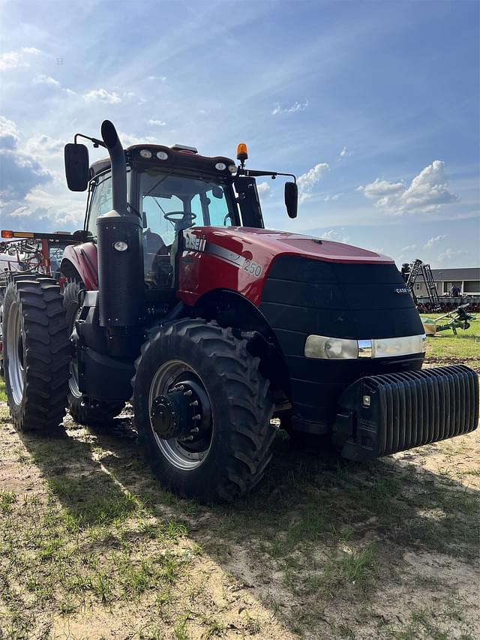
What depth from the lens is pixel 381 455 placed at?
2.81 meters

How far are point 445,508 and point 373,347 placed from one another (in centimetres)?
126

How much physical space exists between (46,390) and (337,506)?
2.73m

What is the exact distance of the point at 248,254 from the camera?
3.34 metres

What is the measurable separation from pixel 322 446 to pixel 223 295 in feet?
5.49

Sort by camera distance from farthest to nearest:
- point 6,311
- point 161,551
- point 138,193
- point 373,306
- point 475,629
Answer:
point 6,311 > point 138,193 > point 373,306 > point 161,551 > point 475,629

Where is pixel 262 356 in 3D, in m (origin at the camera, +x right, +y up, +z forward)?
(0.16, -0.26, 3.57)

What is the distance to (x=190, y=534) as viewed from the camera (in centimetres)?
289

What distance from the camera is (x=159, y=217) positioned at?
4.27 m

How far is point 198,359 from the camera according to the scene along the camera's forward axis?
308 cm

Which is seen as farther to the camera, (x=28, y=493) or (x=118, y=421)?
(x=118, y=421)

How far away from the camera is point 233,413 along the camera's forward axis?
9.55ft

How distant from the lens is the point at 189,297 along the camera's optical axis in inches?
153

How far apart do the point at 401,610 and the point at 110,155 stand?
341 cm

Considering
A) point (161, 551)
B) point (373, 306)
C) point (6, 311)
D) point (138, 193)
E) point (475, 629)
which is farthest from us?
point (6, 311)

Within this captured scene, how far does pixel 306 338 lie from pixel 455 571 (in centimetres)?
147

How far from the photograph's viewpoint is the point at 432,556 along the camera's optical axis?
8.98 ft

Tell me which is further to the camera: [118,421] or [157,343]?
[118,421]

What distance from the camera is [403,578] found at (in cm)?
251

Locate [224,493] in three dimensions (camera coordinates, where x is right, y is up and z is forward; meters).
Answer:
(-0.09, -1.05, 3.02)

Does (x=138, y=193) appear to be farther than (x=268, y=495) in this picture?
Yes

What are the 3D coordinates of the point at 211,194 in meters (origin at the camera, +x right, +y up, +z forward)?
(-0.26, 1.17, 4.67)

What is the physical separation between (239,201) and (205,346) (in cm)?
221
